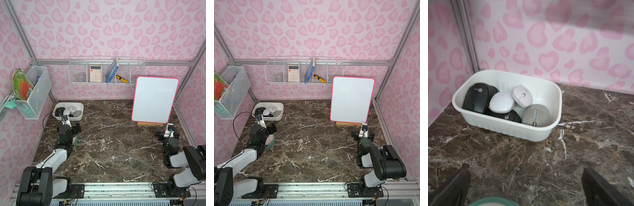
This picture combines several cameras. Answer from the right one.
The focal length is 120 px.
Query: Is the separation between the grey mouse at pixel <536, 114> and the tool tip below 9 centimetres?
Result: No
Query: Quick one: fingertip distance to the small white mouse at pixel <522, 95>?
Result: ~20.8 centimetres
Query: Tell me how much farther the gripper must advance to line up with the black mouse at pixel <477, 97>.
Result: ~21.0 centimetres
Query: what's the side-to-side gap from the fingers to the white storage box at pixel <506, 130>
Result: Left 4.1 centimetres
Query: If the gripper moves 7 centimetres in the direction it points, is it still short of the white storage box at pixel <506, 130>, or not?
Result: Yes
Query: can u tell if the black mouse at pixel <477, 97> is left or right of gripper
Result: Left
